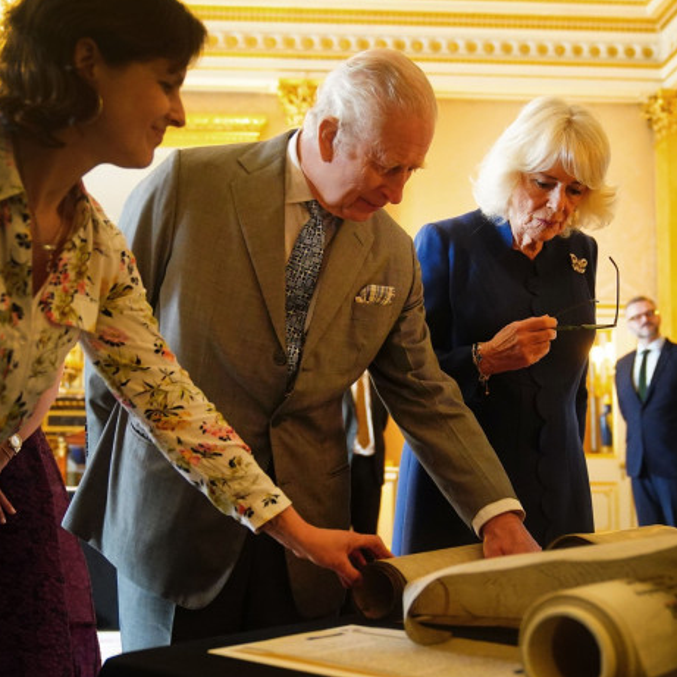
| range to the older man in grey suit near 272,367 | 2.9 meters |
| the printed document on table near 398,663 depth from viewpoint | 2.1 meters |
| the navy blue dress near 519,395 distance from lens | 3.4 meters |
